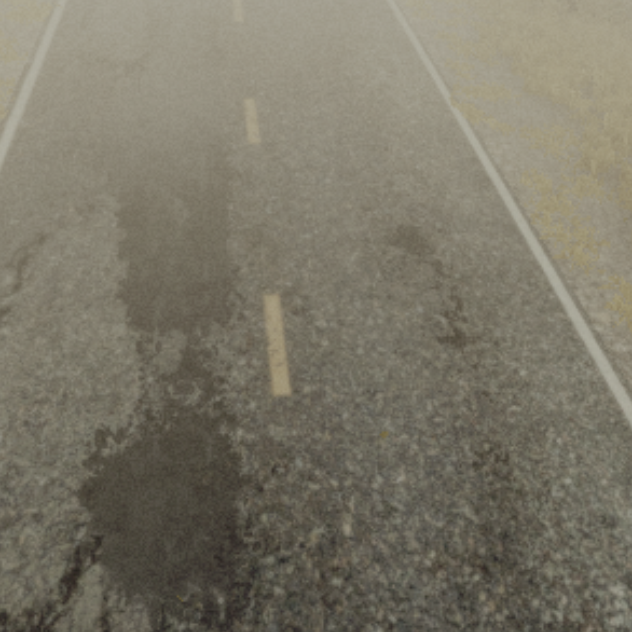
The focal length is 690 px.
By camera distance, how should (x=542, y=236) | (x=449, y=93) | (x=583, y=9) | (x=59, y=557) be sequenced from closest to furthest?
(x=59, y=557) < (x=542, y=236) < (x=449, y=93) < (x=583, y=9)

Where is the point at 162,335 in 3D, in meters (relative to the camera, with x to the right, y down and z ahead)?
(-1.62, 0.19, 7.43)

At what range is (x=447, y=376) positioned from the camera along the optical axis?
23.8 feet

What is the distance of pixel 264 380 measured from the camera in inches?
276

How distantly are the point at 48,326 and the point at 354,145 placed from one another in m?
5.45

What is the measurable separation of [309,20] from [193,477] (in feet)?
37.2

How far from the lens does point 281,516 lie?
5923mm

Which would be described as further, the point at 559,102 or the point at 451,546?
the point at 559,102

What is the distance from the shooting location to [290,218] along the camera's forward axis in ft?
29.8

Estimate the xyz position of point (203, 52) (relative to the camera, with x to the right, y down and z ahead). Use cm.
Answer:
(-207, -493, 1282)

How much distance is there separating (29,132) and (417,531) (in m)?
8.32

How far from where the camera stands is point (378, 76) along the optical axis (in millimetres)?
12697

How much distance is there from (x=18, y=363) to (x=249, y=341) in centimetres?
231

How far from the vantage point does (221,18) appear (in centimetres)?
1413

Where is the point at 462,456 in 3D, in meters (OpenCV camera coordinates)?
(1.39, 1.31, 6.51)

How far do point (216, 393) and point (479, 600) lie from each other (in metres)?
3.05

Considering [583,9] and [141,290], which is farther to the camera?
[583,9]

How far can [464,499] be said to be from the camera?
6.16 metres

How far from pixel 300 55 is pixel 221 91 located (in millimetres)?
2248

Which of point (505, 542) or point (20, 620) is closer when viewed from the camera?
point (20, 620)

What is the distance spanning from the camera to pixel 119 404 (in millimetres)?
6738

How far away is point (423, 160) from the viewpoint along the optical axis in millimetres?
10555

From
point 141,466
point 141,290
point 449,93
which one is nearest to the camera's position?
point 141,466
